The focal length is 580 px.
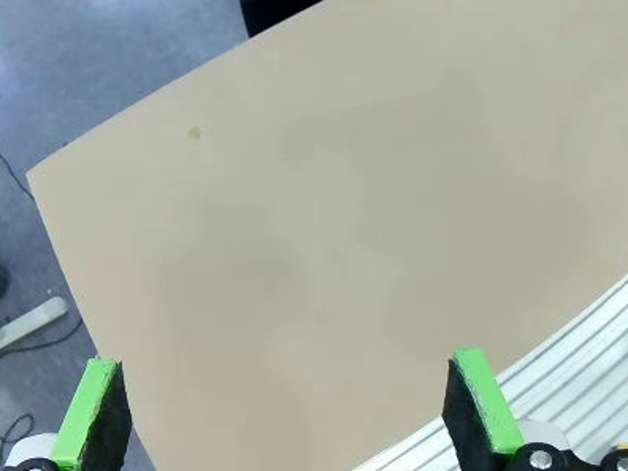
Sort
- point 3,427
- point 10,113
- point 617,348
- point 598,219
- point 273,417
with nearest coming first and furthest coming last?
point 273,417 < point 598,219 < point 617,348 < point 3,427 < point 10,113

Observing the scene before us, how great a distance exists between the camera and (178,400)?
0.683 m

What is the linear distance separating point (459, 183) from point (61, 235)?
55.8 cm

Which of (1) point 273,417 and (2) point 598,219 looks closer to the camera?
(1) point 273,417

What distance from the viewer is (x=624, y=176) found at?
73.2 centimetres

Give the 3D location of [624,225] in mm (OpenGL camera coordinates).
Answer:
(424, 10, -710)

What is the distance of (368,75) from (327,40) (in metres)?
0.090

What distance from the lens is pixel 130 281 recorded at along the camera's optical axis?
0.738 m

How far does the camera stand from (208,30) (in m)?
1.952

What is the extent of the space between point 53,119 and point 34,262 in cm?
53.2

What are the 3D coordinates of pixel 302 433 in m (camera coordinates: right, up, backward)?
(-0.013, -0.237, -0.661)

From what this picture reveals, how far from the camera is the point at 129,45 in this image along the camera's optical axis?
1.963 meters

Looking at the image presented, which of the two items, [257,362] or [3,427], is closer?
[257,362]

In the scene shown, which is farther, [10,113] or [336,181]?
[10,113]

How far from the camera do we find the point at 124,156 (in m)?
0.799

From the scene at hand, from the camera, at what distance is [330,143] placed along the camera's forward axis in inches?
30.72

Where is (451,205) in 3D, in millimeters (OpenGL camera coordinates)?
(180, 39, -740)

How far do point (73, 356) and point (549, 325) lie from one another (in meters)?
1.421

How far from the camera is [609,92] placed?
30.53 inches

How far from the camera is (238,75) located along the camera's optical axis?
829mm

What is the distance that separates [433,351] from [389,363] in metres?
0.056

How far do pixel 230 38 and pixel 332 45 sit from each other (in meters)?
1.213

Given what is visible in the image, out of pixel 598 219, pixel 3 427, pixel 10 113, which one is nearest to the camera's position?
pixel 598 219
